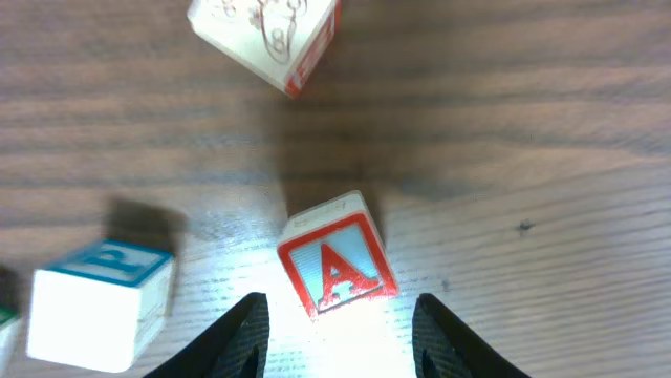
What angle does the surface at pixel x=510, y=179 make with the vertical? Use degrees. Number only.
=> 90
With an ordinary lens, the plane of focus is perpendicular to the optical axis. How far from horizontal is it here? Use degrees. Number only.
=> 10
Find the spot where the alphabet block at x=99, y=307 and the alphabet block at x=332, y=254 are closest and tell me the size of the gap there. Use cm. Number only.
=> 5
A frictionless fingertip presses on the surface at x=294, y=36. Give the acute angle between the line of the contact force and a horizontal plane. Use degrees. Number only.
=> 86
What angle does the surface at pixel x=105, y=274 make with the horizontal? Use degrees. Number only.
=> 89
